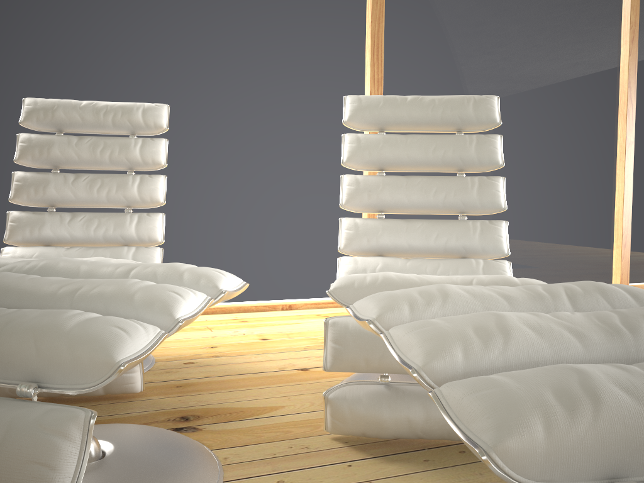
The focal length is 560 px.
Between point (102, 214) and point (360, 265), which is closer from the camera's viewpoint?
point (360, 265)

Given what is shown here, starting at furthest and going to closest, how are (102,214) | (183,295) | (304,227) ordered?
(304,227) > (102,214) > (183,295)

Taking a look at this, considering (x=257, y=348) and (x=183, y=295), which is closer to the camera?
(x=183, y=295)

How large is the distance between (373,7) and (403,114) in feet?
4.28

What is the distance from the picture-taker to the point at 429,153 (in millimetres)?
1932

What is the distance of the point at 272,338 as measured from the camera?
7.65 feet

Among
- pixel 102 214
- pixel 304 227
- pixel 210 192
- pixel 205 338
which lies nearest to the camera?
pixel 102 214

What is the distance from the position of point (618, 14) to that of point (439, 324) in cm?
377

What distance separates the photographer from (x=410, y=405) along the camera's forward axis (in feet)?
4.18

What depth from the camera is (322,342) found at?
227 cm

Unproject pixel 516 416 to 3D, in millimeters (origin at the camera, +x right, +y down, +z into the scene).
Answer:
(183, 180, 524)

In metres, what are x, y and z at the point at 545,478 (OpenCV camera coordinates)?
(0.21, 0.23, 0.52)

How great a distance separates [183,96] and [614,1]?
9.46 feet

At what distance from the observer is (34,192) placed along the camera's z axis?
2.08 m

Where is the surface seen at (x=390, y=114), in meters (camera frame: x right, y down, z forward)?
(0.25, -0.39, 2.00)

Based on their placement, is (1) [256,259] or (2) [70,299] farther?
(1) [256,259]

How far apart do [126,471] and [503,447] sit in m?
0.80

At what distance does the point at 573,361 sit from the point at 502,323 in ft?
0.32

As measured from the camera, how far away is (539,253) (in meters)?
3.53

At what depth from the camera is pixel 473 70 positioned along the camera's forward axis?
3.30 metres

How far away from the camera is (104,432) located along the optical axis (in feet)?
3.98

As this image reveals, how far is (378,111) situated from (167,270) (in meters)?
1.14

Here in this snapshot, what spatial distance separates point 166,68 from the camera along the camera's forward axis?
2.69 m
